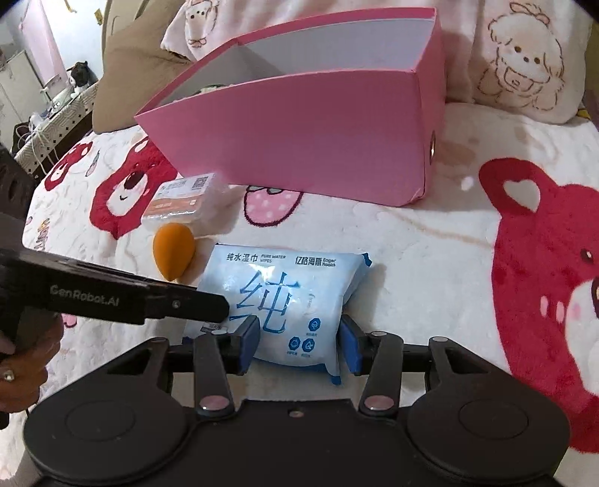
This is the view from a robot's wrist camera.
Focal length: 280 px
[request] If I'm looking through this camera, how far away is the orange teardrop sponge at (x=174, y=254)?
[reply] approximately 20.7 cm
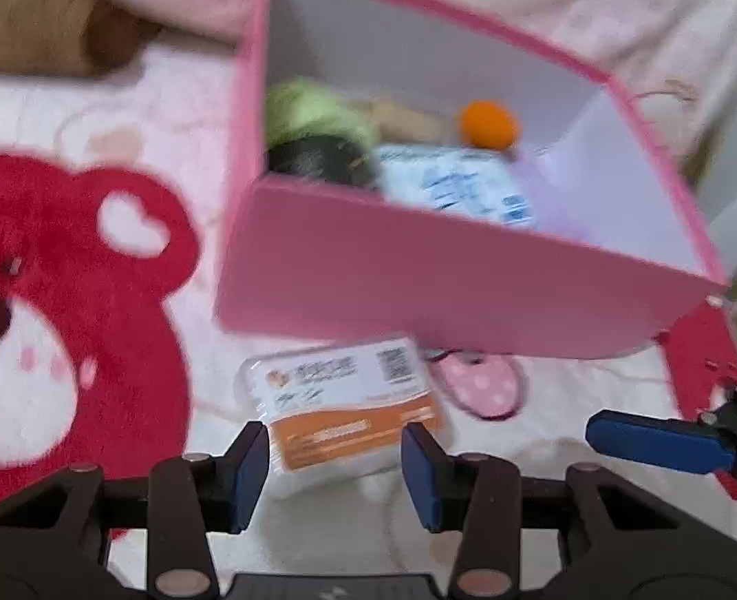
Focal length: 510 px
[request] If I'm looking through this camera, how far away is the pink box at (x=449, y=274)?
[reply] approximately 21.1 cm
